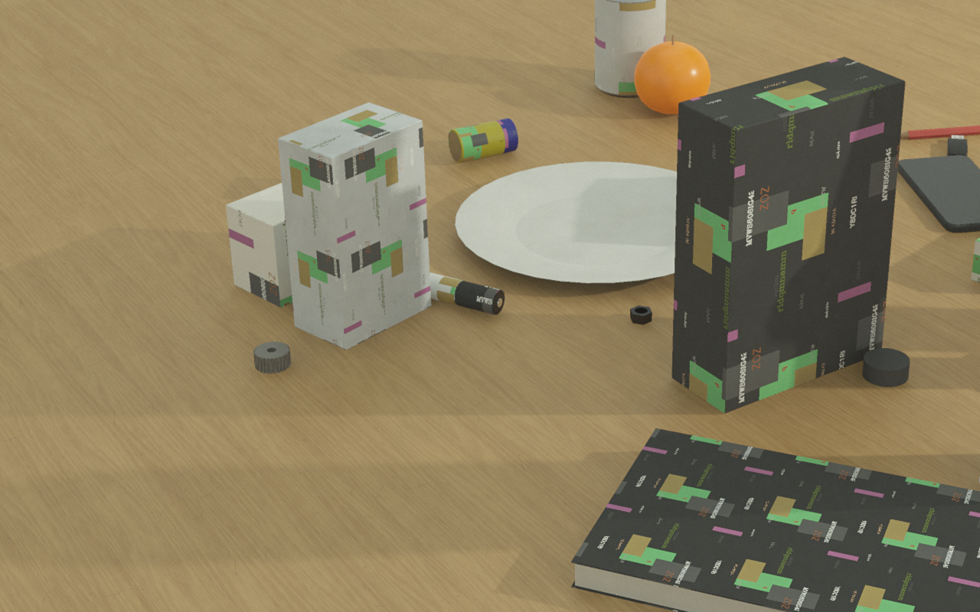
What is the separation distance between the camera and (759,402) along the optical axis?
4.312ft

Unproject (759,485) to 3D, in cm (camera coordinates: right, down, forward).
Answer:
(18.0, 12.0, 118.1)

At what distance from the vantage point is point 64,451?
4.198 ft

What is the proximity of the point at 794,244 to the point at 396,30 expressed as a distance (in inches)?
35.87

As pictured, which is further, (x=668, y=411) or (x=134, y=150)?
(x=134, y=150)

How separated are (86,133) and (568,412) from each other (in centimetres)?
74.1

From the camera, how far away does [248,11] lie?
2.152 meters

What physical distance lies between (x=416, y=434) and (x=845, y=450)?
308 millimetres

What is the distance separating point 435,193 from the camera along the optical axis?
1.661 m

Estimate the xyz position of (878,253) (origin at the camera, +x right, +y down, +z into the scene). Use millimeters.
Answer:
(291, -39, 1324)

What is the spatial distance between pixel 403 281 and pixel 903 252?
43.9 cm

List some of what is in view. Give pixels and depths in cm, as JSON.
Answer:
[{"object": "battery", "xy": [466, 294], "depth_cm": 144.5}, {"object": "plate", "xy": [576, 222], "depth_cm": 158.9}]

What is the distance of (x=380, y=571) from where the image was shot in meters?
1.141

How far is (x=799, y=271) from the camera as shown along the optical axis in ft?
4.213

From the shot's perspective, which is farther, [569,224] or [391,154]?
[569,224]

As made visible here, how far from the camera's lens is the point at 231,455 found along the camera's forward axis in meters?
1.269

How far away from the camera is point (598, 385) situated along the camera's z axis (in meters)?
1.341
